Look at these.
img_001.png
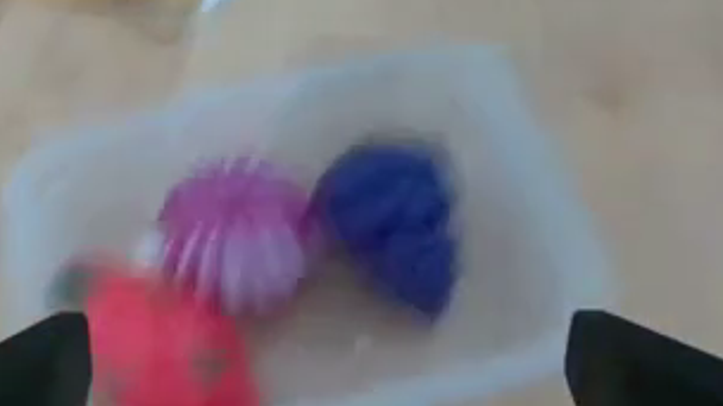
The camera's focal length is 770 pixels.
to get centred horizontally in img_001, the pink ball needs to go right.
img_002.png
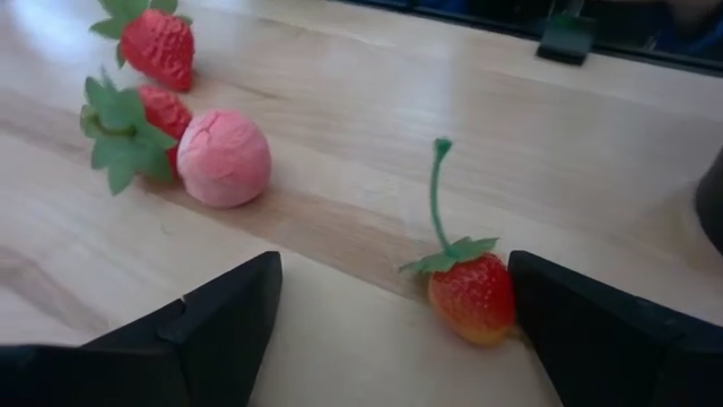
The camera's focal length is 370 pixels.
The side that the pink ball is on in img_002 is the left.
